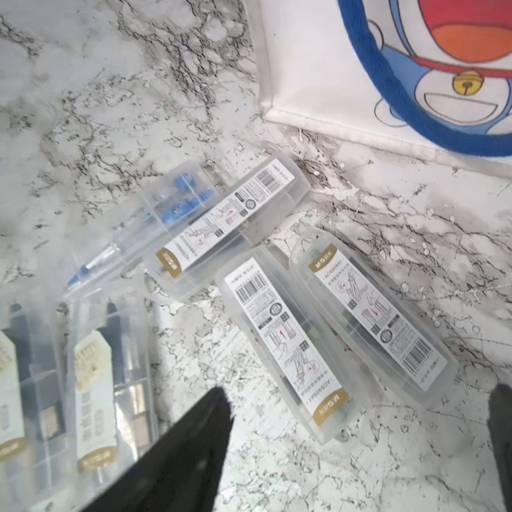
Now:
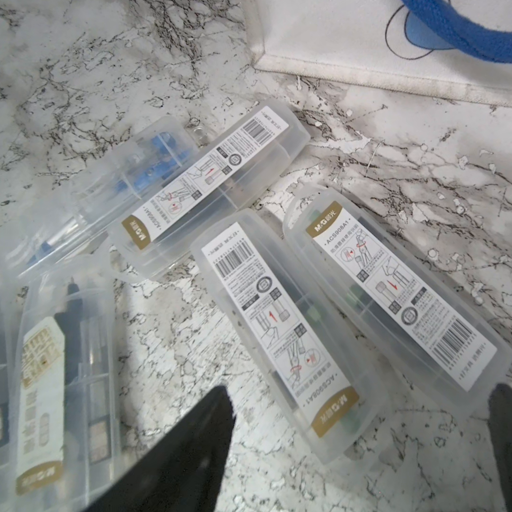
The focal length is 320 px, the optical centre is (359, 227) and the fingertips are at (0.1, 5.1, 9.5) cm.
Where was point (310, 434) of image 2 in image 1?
[311, 424]
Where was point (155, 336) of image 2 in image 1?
[181, 347]
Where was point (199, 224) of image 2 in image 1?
[220, 256]
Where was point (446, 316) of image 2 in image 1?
[412, 337]
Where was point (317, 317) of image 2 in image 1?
[316, 335]
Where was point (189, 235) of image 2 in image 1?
[212, 266]
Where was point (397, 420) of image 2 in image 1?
[374, 413]
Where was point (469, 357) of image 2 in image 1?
[428, 367]
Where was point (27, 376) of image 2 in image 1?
[80, 379]
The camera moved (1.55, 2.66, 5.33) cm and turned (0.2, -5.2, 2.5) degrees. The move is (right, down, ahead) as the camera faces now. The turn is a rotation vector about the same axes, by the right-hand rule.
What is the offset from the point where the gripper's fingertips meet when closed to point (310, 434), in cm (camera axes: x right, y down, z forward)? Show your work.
Match in image 1: (311, 424)
Lens distortion: small
Corrected for the turn = (311, 424) rotated by (-0.2, 5.2, -2.5) degrees = (349, 425)
Disparity in x = 349 - 310 = 39 px
Pixels from centre = 349 - 359 = -10 px
Depth = (focal length * move right - pixels from centre * move ahead) / disparity = (320 * 1.55 - (-10) * 5.33) / 39 = (496 - (-53.3)) / 39 = 549.3 / 39 = 14.1 cm
Right of the camera: about -2.1 cm
Down from the camera: about 8.5 cm
Offset = (right, down, depth) - fingertips = (-2.1, 8.5, 14.1) - (0.1, 5.1, 9.5) = (-2.2, 3.4, 4.6) cm
Is that point where the fingertips would close? no
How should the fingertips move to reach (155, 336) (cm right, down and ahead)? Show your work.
Match in image 1: (181, 347)
Lens distortion: small
Corrected for the turn = (181, 347) rotated by (-0.2, 5.2, -2.5) degrees = (222, 350)
Disparity in x = 222 - 155 = 67 px
Pixels from centre = 222 - 359 = -137 px
Depth = (focal length * move right - pixels from centre * move ahead) / disparity = (320 * 1.55 - (-137) * 5.33) / 67 = (496 - (-730.21)) / 67 = 1226.21 / 67 = 18.3 cm
Right of the camera: about -11.6 cm
Down from the camera: about 5.9 cm
Offset = (right, down, depth) - fingertips = (-11.6, 5.9, 18.3) - (0.1, 5.1, 9.5) = (-11.7, 0.8, 8.8) cm
Is that point where the fingertips would close? no
